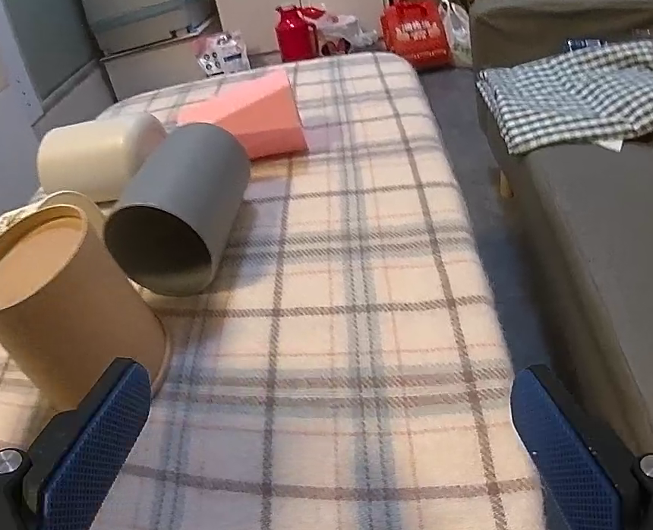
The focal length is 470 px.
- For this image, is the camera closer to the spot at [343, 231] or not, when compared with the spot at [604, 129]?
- Yes.
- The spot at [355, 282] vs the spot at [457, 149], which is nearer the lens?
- The spot at [355, 282].
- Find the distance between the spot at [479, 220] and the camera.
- 104.0 centimetres.
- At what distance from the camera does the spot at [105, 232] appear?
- 25.0 centimetres.
